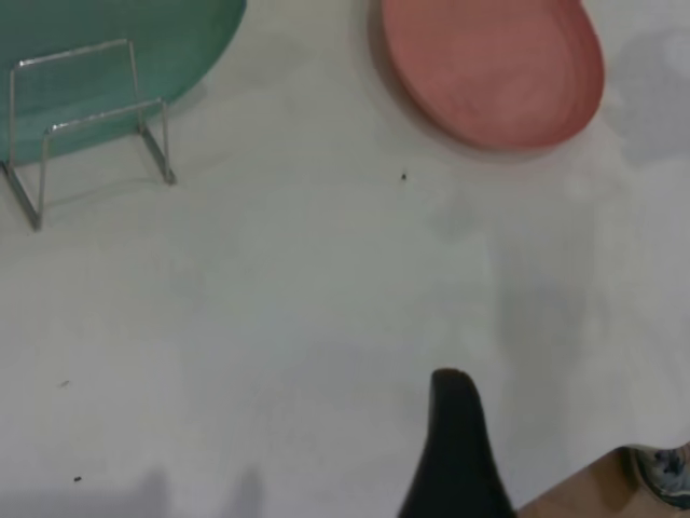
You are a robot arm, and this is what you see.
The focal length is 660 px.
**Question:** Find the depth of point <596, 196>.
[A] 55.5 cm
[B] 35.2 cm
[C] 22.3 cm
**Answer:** A

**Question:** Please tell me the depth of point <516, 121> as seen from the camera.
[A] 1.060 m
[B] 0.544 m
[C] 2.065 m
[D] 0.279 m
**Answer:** B

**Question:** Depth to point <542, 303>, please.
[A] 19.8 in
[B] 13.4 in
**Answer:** A

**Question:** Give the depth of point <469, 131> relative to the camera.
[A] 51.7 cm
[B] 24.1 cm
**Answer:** A

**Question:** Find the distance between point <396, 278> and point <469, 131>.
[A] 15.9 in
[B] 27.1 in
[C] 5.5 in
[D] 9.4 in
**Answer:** C

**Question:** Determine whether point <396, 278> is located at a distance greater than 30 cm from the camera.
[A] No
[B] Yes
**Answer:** B

